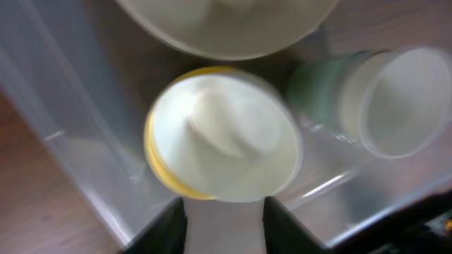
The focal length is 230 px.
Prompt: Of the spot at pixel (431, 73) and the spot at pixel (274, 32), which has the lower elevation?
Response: The spot at pixel (274, 32).

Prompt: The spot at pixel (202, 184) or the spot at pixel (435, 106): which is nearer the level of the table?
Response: The spot at pixel (202, 184).

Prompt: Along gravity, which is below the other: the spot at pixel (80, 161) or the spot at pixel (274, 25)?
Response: The spot at pixel (80, 161).

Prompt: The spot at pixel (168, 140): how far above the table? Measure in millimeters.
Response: 59 mm.

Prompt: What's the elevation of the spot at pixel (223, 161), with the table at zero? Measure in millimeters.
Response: 55 mm.

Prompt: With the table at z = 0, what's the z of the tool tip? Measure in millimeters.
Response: 169 mm.

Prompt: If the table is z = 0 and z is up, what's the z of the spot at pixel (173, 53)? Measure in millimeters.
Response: 0 mm.

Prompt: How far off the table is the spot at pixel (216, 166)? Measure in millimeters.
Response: 57 mm.

